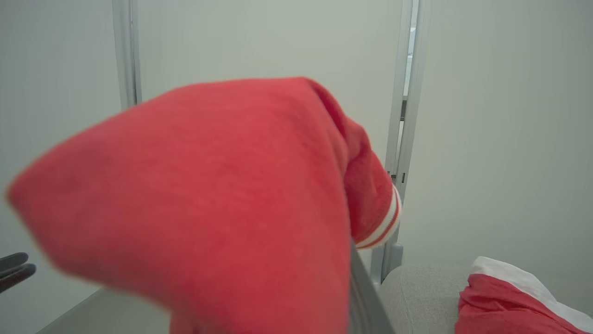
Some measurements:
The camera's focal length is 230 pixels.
How far are the surface at (361, 49) and the surface at (460, 76) from each other (centimeters)? Number only.
=> 31.7
Please tell me the depth of the surface at (502, 180) as seen from the camera. Measure in centimeters. Number only.
=> 70.9
how much behind the surface at (460, 76) is the surface at (175, 26)
Measure in centimeters. Number only.
=> 11.9
Please determine how far apart the surface at (502, 180) and the surface at (175, 26) are. Measure in centimeters. Number only.
=> 123.9
Estimate the camera's range to the surface at (384, 51). Measure in centimeters. Number only.
=> 71.3
